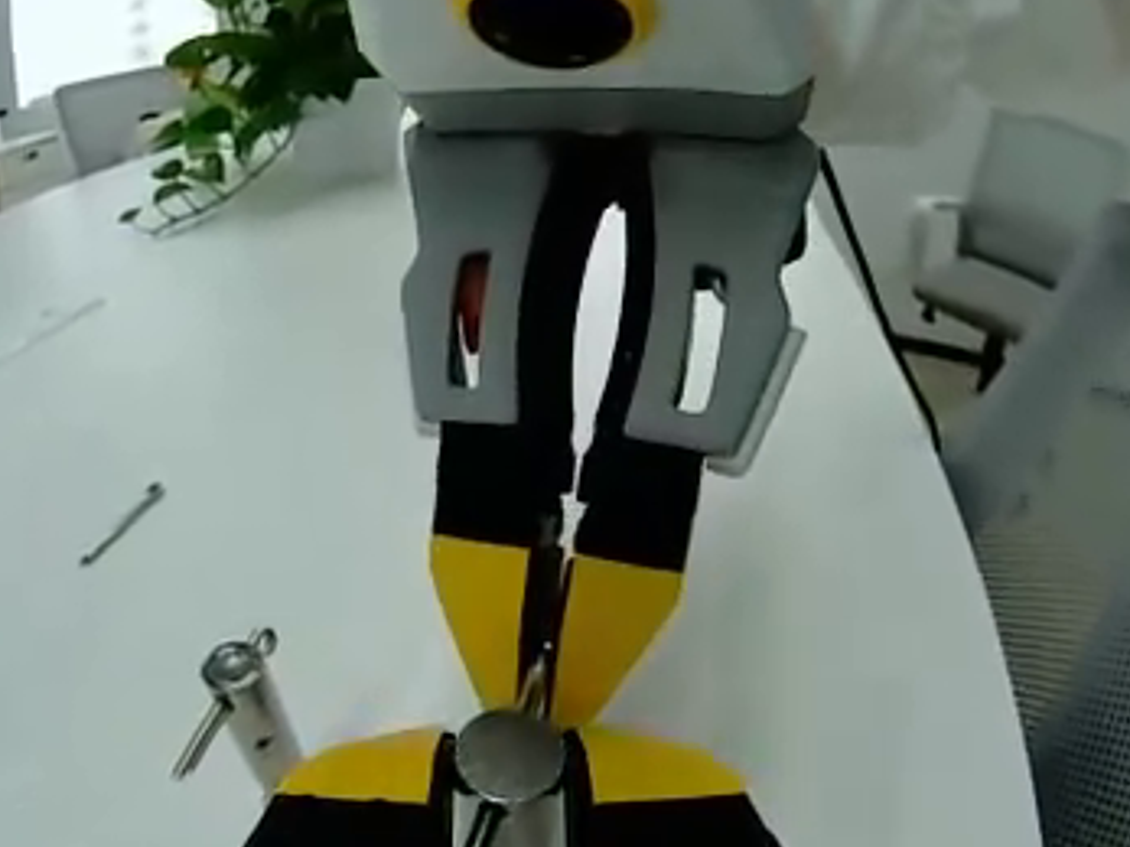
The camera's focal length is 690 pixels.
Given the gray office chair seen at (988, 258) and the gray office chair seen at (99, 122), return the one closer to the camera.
gray office chair seen at (99, 122)

